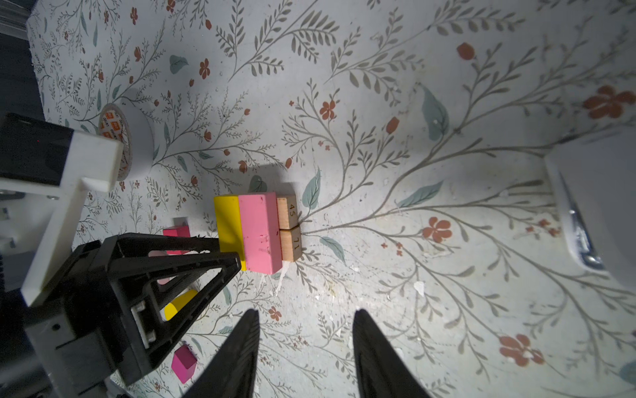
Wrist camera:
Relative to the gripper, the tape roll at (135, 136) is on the left.
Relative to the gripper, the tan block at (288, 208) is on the left.
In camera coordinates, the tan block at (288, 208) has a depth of 17.9 centimeters.
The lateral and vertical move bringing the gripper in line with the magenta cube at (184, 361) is 15.9 centimeters to the left and 22.8 centimeters down.
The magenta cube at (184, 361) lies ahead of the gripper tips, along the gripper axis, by 10.9 centimeters.
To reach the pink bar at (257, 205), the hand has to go left.
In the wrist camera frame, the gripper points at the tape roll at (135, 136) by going up.
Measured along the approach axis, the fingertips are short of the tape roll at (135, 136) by 20.7 centimeters.
